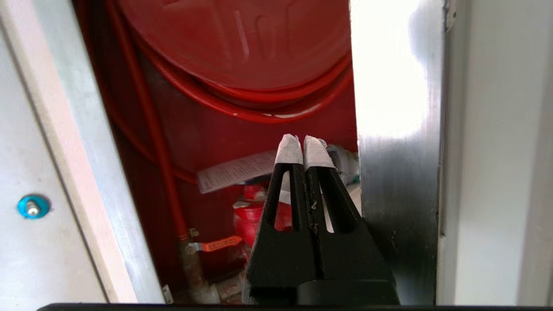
The inspection card at <235, 170> or the spot at pixel <68, 25>, farther from camera? Tell me briefly. Answer: My answer is the inspection card at <235, 170>.
What's the z-distance of the spot at pixel <198, 233> from the camera? Tell me briefly. Answer: I'd estimate 60.9 cm.
How far into the scene is the spot at pixel <233, 135>, counting from the camera? Tell me briefly. Answer: It's about 60.6 cm away.
Please determine how far apart the spot at pixel <68, 207> and the spot at pixel <43, 118> are. Tell me briefly. Answer: ~18.4 cm
What's the 3D distance the inspection card at <235, 170> to the spot at pixel <41, 214>? Tell me briefly. Answer: ~40.5 cm
